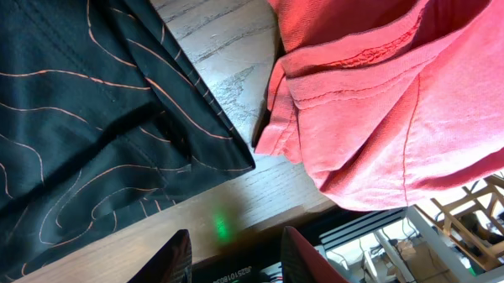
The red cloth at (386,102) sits ninety-eight millimetres from the gripper's fingertips.
